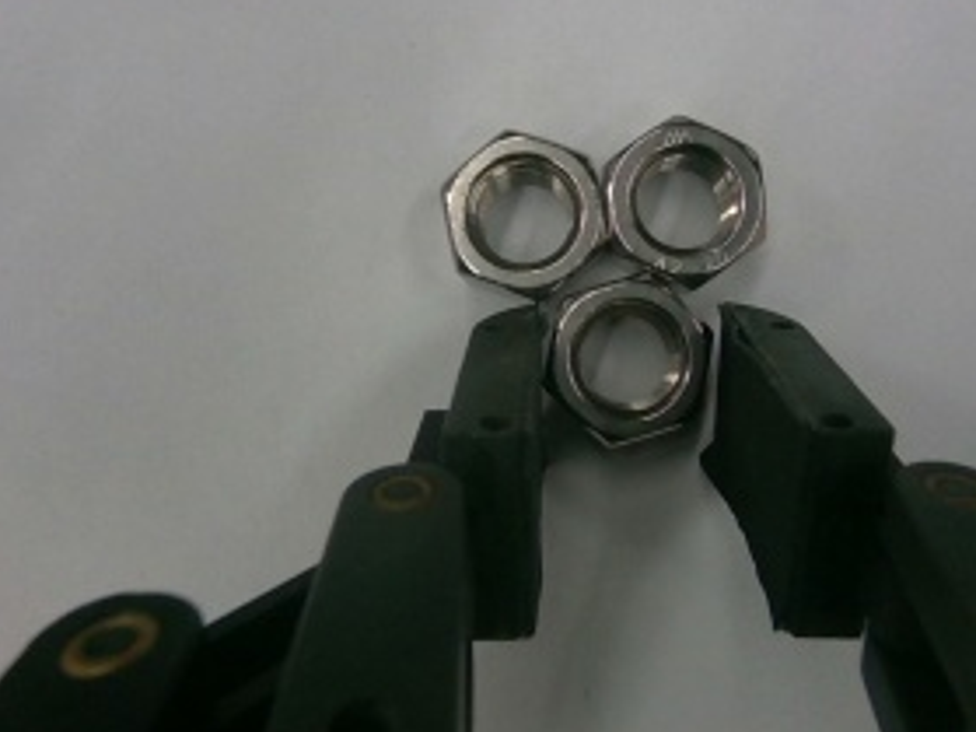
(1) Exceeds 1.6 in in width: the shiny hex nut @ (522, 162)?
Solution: No
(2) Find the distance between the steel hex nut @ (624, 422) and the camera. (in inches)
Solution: 3.6
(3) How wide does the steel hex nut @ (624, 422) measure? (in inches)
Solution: 0.8
